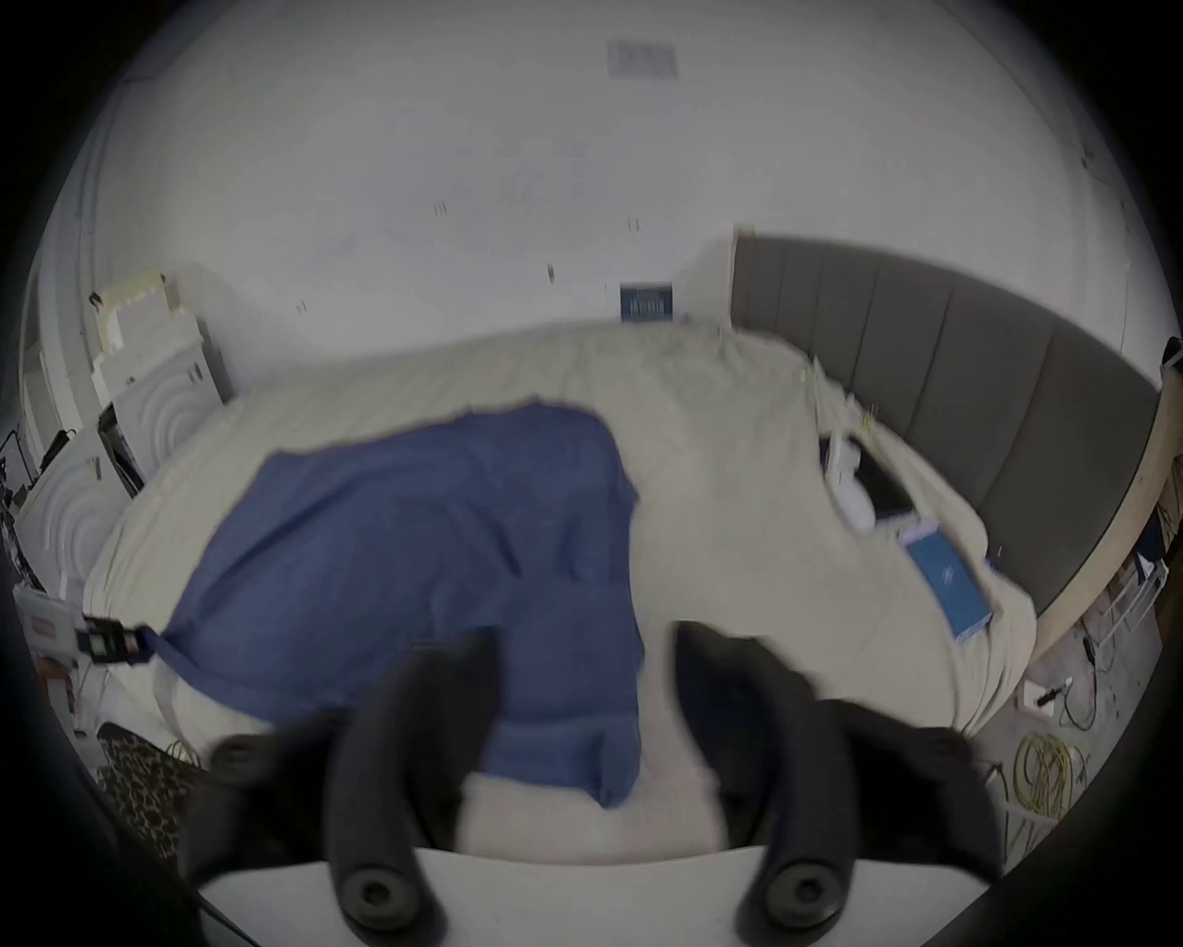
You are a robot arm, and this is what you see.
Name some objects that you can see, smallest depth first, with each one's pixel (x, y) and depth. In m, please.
1. white plastic object: [852, 500]; 0.322 m
2. dark blue sign: [647, 303]; 1.074 m

